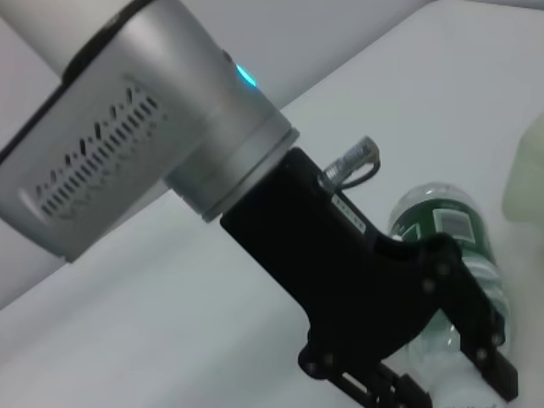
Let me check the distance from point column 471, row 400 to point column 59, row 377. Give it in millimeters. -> They're about 385 millimeters apart.
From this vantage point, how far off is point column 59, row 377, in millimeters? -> About 664 millimeters.
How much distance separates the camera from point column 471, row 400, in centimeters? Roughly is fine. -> I'd estimate 38 centimeters.
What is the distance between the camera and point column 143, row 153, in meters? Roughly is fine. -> Approximately 0.31 meters.
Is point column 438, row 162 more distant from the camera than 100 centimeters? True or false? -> False
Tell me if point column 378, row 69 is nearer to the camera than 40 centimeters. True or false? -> False
